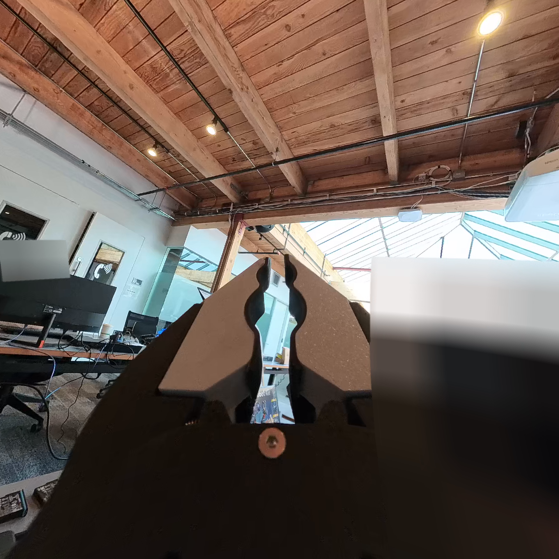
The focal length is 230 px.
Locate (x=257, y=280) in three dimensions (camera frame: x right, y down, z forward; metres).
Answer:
(-0.010, 0.001, 0.109)

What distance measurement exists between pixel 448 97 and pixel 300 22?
55.44 inches

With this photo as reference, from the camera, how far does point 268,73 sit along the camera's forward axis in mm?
2233

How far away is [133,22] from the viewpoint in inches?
83.12

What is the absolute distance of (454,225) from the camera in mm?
4992

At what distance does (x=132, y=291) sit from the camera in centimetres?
457.0

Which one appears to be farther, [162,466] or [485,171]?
[485,171]

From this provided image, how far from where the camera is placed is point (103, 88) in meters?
2.859

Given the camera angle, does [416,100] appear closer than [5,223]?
Yes

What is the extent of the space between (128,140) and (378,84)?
365.2 centimetres

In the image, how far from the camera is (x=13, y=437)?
65.68 inches

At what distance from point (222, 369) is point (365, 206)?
10.672 feet

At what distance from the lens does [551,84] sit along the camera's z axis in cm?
182.6

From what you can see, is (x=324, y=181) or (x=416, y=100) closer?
(x=416, y=100)

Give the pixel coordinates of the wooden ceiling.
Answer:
[302, 90]

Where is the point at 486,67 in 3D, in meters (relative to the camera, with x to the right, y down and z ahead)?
(1.604, -1.647, 1.821)

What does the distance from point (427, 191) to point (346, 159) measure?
41.05 inches

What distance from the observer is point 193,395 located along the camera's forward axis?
0.064 m
